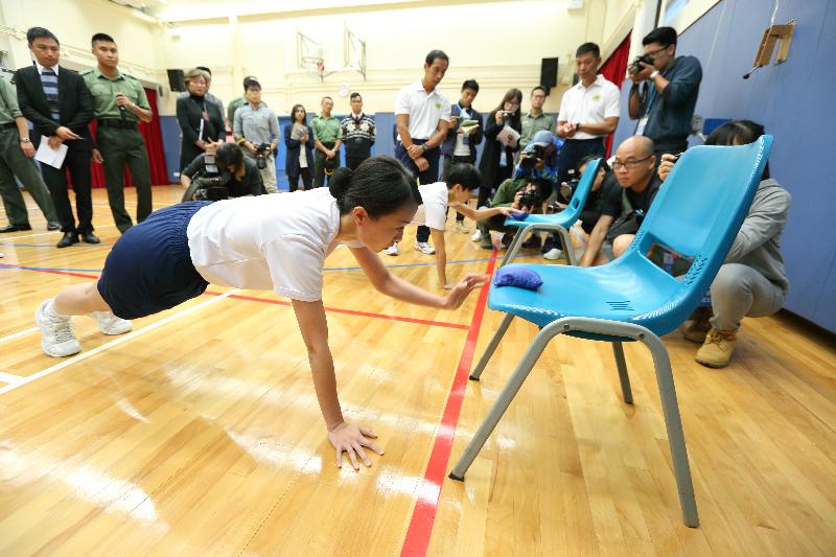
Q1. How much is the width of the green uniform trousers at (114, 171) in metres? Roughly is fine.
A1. Approximately 0.4 metres.

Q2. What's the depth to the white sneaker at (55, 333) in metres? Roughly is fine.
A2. 2.0 metres.

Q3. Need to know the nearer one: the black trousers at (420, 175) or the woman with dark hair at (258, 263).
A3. Should be the woman with dark hair.

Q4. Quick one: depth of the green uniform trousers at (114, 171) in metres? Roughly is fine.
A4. The depth is 4.0 metres.

